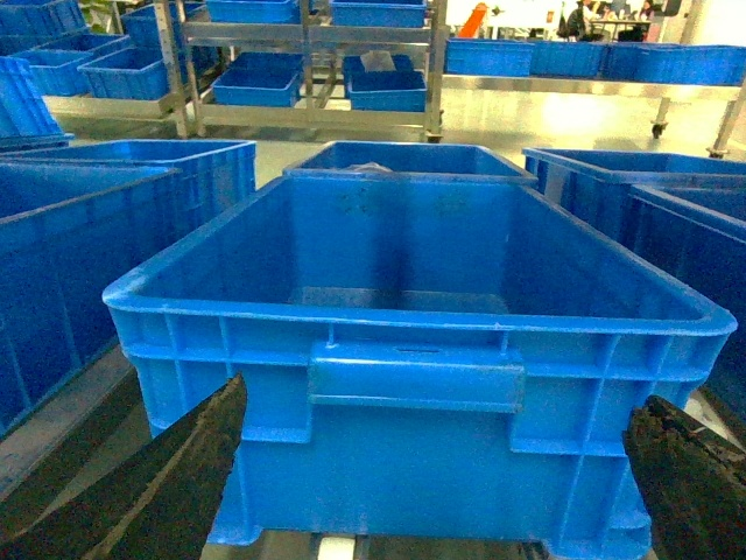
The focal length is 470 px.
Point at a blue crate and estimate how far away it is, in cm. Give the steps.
Position in the image: (421, 323)
Edge pixels: (124, 351), (706, 375)
Size in the image = √((706 − 124)² + (375 − 351)²) = 582 px
True size ≈ 29.4 cm
Depth = focal length × true size ÷ size in the image = 470 × 29.4 ÷ 582 = 23.7 cm
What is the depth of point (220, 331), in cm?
22.7
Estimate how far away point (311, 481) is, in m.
0.267
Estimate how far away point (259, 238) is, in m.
0.471
